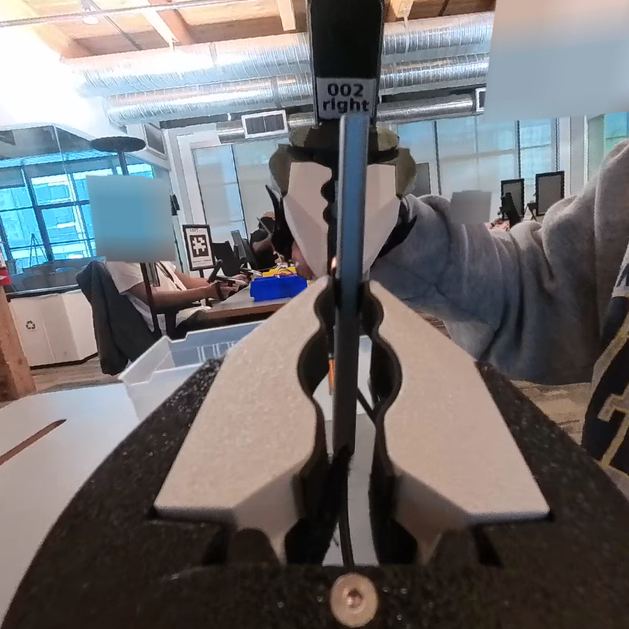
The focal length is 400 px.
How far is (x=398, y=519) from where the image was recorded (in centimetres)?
7.3

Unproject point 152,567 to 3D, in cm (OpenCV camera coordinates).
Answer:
(-2.2, 3.6, 5.8)

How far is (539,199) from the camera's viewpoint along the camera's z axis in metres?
2.944

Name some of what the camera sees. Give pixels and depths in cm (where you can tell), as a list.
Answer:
- clear plastic tray [162, 367]
- slim dark hub [350, 208]: 13.4 cm

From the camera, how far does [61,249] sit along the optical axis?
206.37 inches

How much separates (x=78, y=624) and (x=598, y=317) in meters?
0.413

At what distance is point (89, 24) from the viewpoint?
14.738 ft

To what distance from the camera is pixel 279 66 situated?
4.513 meters

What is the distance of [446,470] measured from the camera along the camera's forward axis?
0.221ft

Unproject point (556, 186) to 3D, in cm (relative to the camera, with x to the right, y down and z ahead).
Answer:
(186.5, -98.3, 291.5)

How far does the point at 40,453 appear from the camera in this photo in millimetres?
535

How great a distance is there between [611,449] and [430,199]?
0.248 metres

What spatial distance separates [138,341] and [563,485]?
2321 mm

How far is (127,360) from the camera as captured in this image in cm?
223.9

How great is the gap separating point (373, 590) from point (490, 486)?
0.027 metres
